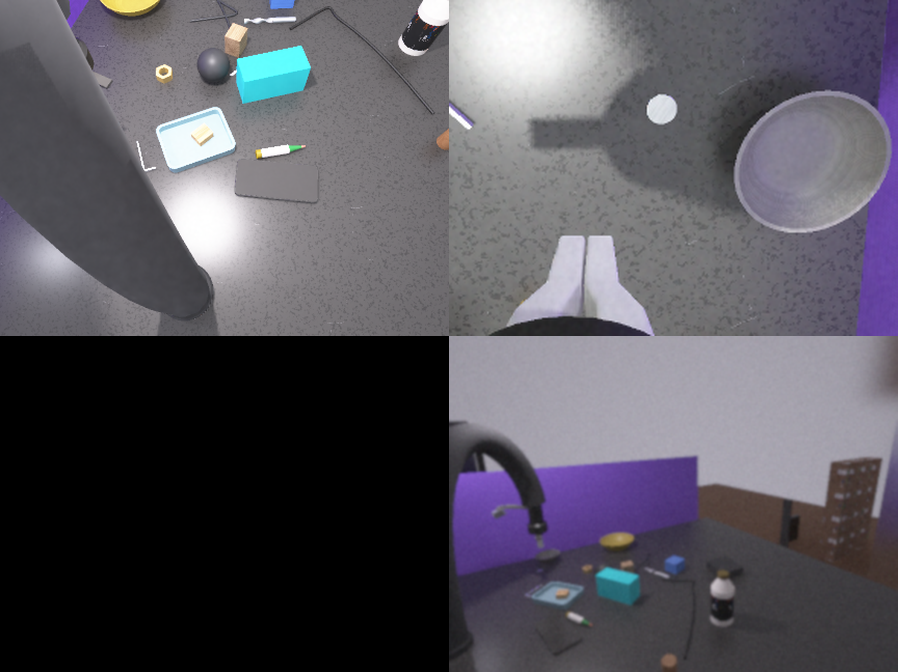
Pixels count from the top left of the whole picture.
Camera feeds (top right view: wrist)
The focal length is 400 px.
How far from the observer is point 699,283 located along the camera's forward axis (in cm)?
33.3

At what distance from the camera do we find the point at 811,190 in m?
0.30

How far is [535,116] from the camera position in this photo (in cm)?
24.9

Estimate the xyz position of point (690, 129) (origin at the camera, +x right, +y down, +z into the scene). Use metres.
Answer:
(0.010, -0.026, 0.273)

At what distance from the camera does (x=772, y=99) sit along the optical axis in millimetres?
273

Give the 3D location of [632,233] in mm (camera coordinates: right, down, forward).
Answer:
(-31, 47, 301)

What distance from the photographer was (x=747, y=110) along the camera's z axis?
0.27 m

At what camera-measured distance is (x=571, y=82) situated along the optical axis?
243 millimetres

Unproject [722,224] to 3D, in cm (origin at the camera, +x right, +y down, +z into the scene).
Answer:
(3.4, 4.0, 31.1)

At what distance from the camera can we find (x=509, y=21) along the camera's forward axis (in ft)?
0.72

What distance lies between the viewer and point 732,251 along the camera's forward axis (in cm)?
32.4

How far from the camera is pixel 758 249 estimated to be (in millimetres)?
327
